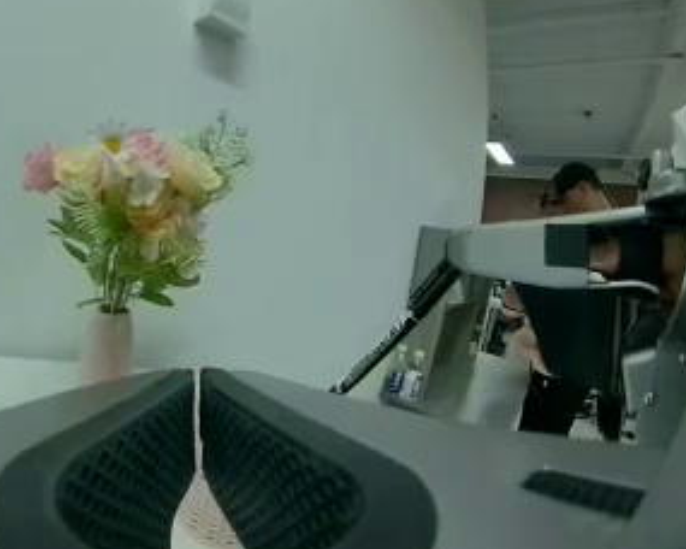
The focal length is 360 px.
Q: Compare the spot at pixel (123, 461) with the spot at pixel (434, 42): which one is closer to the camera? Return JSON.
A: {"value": "spot at pixel (123, 461)"}
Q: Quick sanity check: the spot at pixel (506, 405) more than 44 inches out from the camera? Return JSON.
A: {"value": true}
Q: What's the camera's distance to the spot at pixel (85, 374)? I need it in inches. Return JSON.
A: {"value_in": 12.3}
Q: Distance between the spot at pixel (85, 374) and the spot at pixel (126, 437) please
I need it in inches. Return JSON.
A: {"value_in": 12.8}
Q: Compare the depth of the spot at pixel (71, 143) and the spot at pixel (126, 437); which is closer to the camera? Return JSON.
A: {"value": "spot at pixel (126, 437)"}
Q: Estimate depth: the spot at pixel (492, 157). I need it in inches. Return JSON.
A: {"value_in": 193.4}
